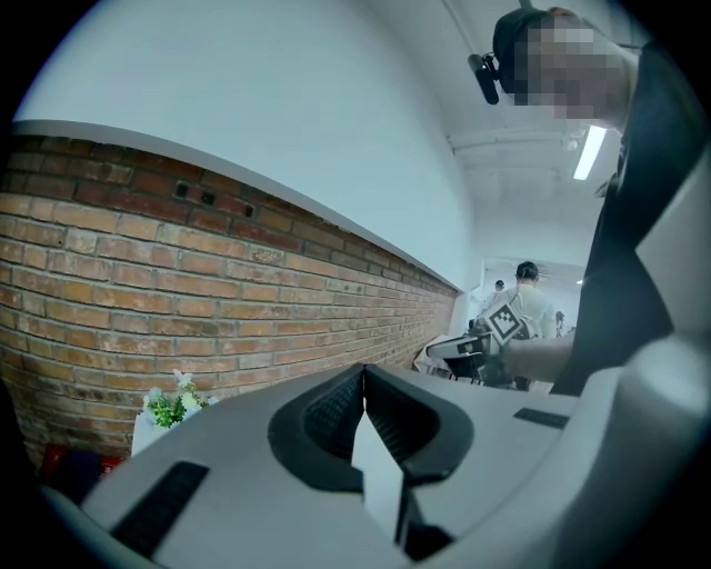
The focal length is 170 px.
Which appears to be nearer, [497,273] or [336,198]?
[336,198]

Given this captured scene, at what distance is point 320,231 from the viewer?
2.007ft

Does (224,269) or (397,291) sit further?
(397,291)

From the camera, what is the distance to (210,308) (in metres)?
0.37

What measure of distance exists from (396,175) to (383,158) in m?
0.11

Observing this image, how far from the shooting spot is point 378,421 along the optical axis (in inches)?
3.45

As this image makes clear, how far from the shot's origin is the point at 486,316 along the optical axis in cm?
27.6

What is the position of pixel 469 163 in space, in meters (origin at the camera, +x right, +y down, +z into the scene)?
(1.566, -1.687, 1.800)

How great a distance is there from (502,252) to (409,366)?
2.50 m

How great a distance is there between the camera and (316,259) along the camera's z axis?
2.019 feet

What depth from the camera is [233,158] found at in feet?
0.84

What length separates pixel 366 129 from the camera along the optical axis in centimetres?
50.4

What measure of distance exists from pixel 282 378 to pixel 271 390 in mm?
628

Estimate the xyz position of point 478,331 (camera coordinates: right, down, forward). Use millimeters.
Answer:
(247, 100, 295)

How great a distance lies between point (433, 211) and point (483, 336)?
1046mm

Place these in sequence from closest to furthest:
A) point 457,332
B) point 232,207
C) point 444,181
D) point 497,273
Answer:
point 232,207, point 444,181, point 457,332, point 497,273

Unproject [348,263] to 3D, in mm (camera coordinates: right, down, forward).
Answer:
(-44, -87, 741)

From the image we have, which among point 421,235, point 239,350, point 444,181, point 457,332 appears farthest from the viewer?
point 457,332

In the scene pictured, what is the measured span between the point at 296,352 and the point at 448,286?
7.086 feet

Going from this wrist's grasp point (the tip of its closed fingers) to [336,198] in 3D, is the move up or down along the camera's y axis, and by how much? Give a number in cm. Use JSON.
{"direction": "up", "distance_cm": 31.0}

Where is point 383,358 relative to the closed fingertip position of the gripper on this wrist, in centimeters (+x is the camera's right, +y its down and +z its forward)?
(16.9, 46.6, 98.1)

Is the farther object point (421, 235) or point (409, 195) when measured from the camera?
point (421, 235)

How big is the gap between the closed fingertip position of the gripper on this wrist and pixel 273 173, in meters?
0.43

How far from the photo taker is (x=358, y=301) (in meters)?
0.82

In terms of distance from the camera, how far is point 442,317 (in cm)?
212.3

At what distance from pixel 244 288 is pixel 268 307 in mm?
98

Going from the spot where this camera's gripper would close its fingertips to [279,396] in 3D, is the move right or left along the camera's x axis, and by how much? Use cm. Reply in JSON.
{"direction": "left", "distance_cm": 4.5}
